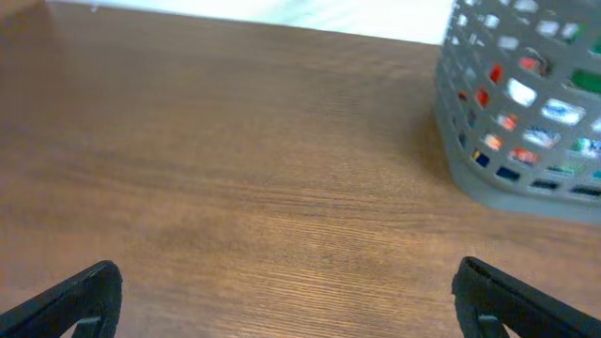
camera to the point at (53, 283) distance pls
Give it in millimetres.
219 millimetres
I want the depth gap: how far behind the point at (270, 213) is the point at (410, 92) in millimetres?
163 millimetres
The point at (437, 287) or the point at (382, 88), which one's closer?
the point at (437, 287)
